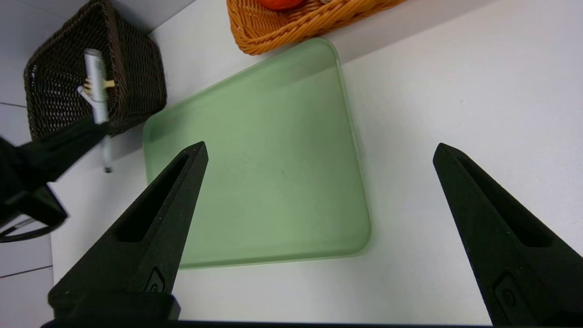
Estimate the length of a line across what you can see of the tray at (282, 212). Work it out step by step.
Real span ~ 27.3 cm
Opposite edges: (235, 75), (270, 261)
Span in pixels = sqrt((270 - 235)**2 + (261 - 75)**2) = 189 px
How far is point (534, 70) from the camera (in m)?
0.267
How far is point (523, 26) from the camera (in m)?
0.273
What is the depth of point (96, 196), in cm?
63.1
